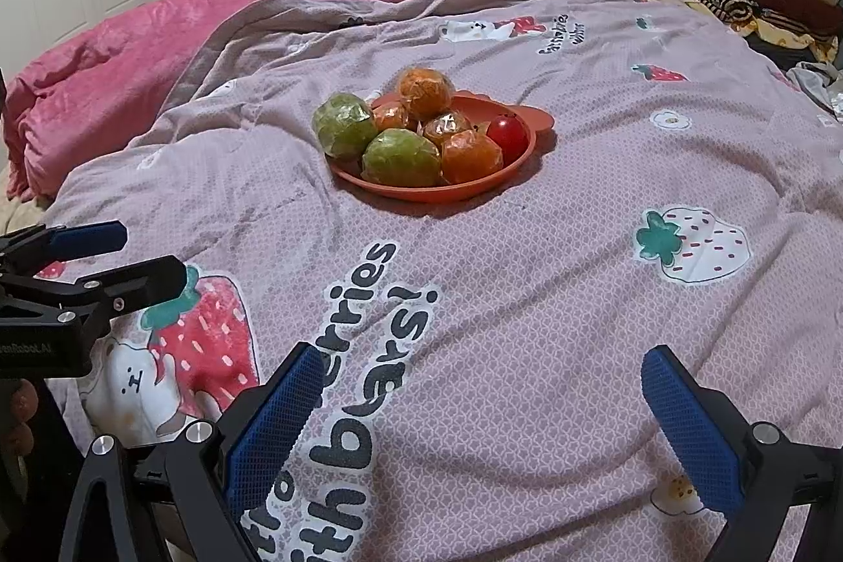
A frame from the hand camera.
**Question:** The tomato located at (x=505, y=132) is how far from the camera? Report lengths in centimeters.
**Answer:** 25.9 centimeters

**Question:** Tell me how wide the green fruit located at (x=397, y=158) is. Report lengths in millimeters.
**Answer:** 48 millimeters

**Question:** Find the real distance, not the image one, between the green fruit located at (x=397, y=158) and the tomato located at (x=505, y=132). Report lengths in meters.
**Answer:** 0.074 meters

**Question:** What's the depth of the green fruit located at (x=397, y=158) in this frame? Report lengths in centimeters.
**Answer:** 23.6 centimeters

